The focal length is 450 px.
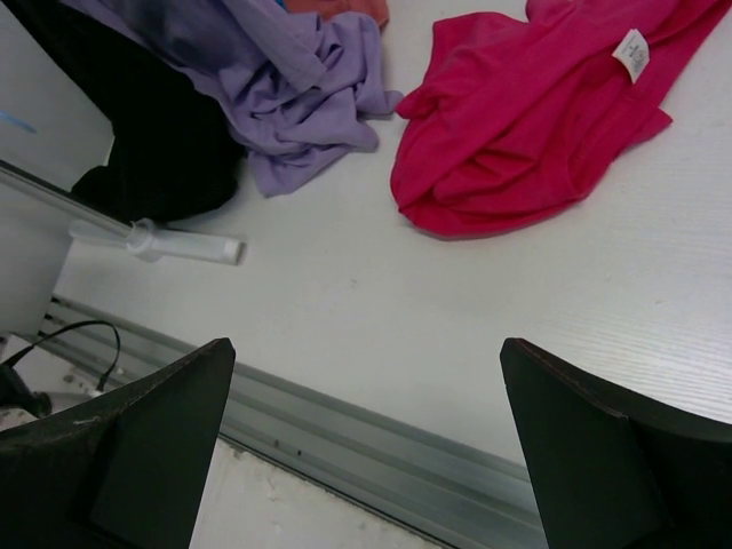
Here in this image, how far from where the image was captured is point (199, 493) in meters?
0.120

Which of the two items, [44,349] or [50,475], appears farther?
[44,349]

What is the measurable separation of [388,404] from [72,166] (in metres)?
0.767

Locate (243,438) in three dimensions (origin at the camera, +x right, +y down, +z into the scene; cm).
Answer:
(-13.8, 17.3, 48.1)

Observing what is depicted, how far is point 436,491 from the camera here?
0.370 metres

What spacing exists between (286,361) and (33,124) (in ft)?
2.181

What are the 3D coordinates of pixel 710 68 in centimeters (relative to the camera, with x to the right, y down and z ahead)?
(27.4, -16.9, 36.0)

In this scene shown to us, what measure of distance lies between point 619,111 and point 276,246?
1.198ft

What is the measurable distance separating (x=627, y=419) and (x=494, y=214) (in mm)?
328

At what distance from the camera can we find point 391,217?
46.0cm

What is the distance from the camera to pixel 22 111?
2.441 ft

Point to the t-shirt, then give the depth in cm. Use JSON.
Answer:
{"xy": [501, 140], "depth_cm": 37.2}

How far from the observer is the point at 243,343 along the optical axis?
0.508 m

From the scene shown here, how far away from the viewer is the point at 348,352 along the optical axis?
1.449 ft

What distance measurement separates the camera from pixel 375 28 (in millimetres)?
488

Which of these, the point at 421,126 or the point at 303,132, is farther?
the point at 303,132

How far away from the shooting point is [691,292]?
323mm
